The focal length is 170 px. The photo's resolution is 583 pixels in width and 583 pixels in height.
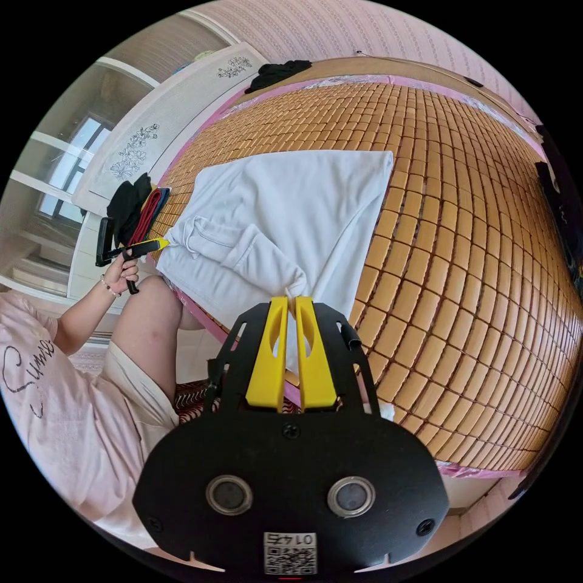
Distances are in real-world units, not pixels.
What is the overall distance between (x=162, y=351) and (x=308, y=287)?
14.33 inches

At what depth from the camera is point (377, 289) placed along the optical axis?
0.497 ft

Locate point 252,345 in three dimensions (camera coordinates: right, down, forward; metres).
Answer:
(-0.019, 0.024, 0.080)

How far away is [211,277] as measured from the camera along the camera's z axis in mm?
246

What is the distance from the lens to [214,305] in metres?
0.231

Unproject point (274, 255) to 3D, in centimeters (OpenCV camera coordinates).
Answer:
(-2.0, -4.7, 19.3)

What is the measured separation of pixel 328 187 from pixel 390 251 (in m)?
0.114

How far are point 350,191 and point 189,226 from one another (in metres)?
0.288

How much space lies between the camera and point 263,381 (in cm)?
6.4

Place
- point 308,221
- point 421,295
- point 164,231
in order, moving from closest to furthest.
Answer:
point 421,295, point 308,221, point 164,231

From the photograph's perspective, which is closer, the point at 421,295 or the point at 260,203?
the point at 421,295

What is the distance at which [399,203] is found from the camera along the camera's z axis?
0.153m

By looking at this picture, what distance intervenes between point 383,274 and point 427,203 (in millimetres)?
106

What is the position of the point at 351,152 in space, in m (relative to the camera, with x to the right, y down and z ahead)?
(0.085, -0.205, 0.181)

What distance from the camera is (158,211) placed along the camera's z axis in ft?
1.579

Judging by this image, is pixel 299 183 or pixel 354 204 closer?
pixel 354 204

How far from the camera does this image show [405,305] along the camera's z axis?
0.137m

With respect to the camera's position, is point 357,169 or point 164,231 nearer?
point 357,169

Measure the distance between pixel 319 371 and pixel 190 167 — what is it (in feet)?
2.515

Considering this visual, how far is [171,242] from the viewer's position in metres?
0.312

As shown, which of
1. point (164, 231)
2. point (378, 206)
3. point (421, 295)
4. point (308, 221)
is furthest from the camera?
point (164, 231)

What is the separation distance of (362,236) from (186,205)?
453 mm

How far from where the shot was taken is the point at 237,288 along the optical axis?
0.218m
